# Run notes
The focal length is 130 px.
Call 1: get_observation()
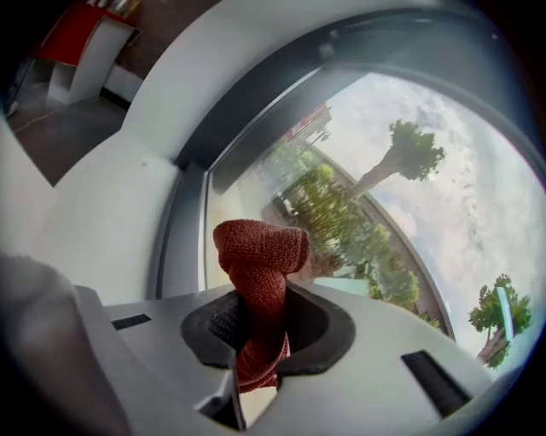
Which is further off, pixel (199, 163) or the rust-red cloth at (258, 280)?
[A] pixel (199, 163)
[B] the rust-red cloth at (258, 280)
A
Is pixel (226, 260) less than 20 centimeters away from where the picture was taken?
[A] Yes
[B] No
A
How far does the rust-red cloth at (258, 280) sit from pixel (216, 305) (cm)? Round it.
3 centimeters.
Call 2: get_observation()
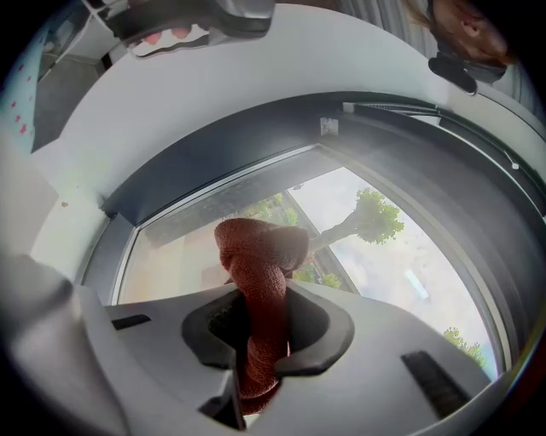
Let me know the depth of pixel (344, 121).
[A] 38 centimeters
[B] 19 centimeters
B
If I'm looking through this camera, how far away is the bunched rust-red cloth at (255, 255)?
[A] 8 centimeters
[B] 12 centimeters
A
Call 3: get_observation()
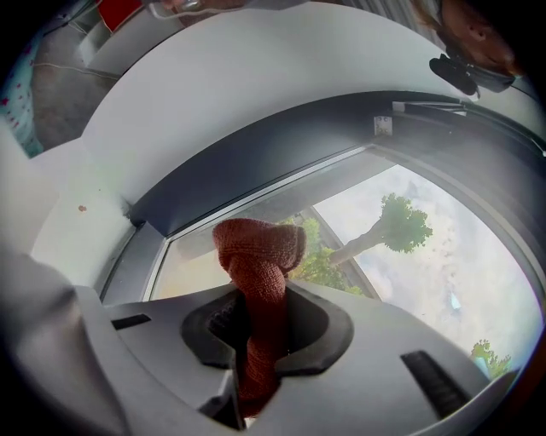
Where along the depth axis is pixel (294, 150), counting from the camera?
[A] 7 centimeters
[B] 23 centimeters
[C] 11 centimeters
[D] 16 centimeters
B
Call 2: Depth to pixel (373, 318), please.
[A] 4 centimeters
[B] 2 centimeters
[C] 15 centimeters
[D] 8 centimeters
A
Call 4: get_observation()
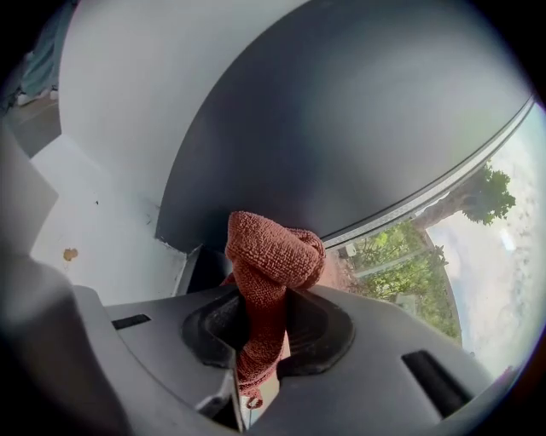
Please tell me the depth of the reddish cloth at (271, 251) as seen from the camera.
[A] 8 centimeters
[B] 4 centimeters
A
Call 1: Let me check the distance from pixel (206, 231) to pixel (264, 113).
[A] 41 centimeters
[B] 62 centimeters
A
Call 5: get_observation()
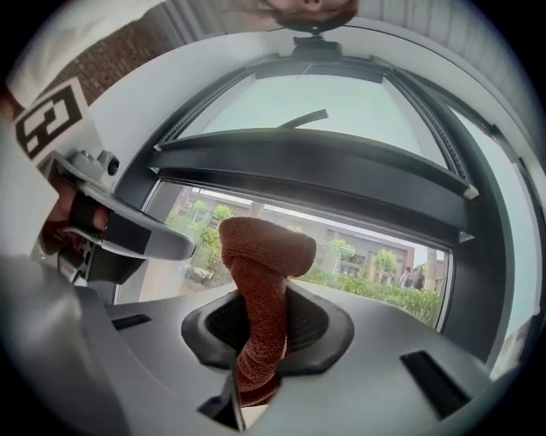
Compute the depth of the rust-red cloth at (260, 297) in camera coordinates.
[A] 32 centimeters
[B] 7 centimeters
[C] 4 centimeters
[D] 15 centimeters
B
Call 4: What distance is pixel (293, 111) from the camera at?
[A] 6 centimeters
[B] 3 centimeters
A
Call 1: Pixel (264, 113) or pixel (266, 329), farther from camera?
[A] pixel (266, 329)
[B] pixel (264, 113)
B
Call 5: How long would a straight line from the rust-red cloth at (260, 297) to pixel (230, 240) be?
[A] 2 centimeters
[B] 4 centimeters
B
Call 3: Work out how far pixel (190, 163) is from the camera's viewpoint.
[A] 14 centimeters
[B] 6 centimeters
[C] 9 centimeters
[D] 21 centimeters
D
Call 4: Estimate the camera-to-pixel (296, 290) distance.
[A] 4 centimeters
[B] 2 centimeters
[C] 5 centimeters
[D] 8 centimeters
D
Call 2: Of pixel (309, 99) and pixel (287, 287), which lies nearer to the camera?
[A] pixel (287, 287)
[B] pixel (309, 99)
A
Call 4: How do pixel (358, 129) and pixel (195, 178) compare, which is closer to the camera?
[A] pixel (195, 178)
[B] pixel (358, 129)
B
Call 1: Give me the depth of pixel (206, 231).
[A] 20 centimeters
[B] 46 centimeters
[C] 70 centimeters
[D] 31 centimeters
D
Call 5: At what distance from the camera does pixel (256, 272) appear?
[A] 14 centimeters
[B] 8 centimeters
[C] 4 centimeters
B
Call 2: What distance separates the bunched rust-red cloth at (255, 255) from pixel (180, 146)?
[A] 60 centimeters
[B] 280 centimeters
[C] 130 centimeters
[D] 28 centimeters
D
